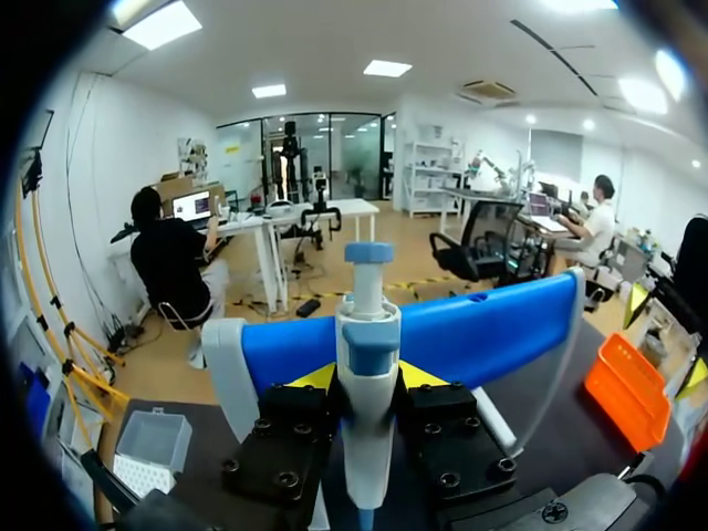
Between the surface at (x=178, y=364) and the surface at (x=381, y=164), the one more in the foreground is the surface at (x=178, y=364).
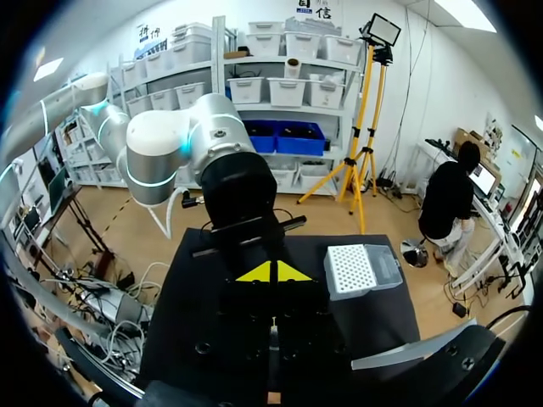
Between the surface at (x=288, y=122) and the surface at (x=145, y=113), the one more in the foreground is the surface at (x=145, y=113).
